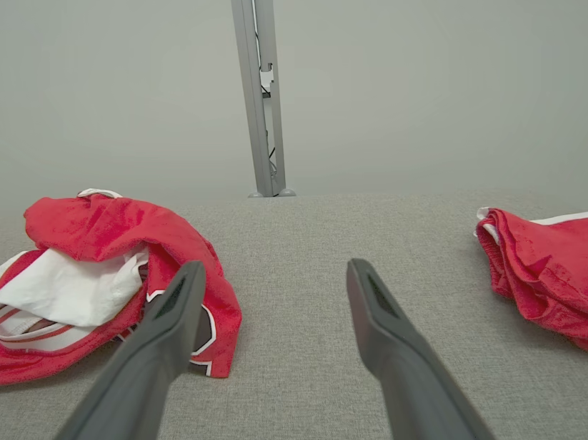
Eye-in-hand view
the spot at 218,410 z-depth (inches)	8.4
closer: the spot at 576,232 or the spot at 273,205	spot at 576,232
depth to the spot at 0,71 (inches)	26.4
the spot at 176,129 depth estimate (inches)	28.8
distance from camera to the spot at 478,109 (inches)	27.9
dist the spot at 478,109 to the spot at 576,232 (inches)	18.1
